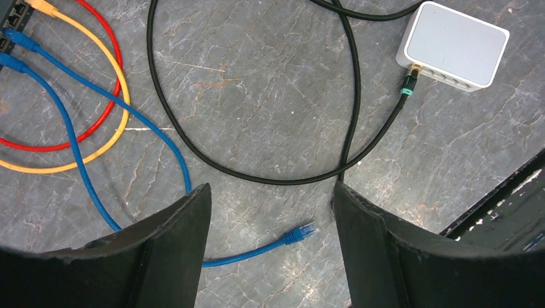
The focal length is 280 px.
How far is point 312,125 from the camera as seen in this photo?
0.323 metres

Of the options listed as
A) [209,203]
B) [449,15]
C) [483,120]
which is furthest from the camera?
[483,120]

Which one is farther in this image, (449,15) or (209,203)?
(449,15)

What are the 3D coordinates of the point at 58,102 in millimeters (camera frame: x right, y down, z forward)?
(-238, -57, 300)

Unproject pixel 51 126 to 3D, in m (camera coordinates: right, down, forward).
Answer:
(-0.263, -0.033, 0.321)

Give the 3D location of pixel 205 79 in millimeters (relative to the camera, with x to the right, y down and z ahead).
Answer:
(-83, -88, 323)

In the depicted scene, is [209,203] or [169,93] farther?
[169,93]

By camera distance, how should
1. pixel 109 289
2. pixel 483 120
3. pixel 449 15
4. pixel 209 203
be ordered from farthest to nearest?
pixel 483 120
pixel 449 15
pixel 209 203
pixel 109 289

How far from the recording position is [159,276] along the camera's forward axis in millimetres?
82

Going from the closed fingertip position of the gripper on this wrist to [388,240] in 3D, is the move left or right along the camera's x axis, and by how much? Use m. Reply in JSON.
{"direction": "right", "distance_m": 0.033}

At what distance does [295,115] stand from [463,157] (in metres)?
0.203

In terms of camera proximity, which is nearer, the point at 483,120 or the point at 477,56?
the point at 477,56

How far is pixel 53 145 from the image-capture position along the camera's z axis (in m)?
0.321

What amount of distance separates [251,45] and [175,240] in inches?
10.94

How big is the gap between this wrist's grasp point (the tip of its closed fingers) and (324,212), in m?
0.189

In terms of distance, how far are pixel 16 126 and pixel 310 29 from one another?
0.360 meters

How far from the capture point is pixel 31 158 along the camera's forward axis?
32.0cm

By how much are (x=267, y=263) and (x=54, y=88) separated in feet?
1.052

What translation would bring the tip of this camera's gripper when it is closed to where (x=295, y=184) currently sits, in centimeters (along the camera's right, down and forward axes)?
(2.3, 1.5, 16.9)

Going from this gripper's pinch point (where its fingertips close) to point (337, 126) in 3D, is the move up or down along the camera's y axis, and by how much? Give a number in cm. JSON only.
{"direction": "up", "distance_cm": 5.2}

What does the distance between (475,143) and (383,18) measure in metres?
0.182

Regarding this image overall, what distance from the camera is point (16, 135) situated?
0.320 meters

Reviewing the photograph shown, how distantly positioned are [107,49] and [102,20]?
37 millimetres

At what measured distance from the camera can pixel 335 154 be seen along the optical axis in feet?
1.061

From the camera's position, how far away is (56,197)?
321 millimetres

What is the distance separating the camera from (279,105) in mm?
323

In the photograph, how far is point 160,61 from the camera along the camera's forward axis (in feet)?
1.058
